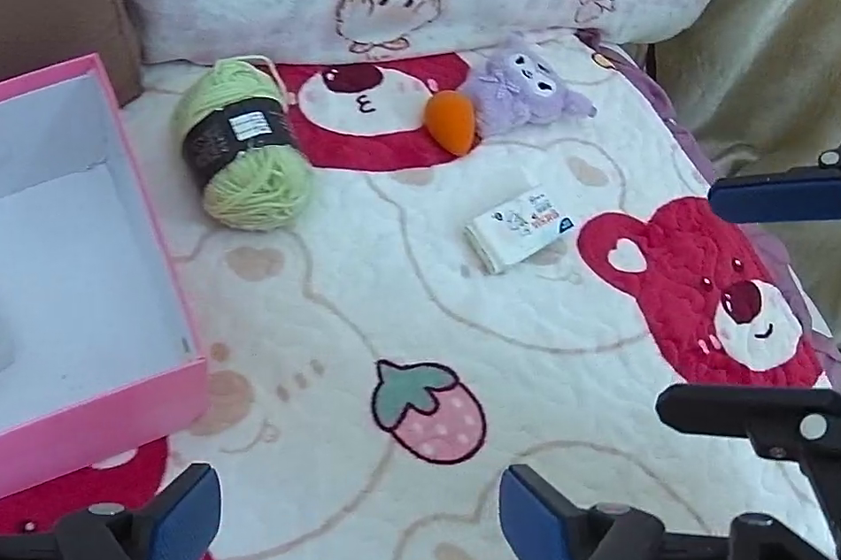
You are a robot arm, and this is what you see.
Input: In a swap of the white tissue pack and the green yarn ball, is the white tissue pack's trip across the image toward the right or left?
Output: left
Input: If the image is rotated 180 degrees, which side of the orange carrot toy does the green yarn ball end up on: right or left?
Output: right
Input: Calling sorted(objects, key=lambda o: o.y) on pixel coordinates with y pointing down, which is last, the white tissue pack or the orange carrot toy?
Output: the white tissue pack
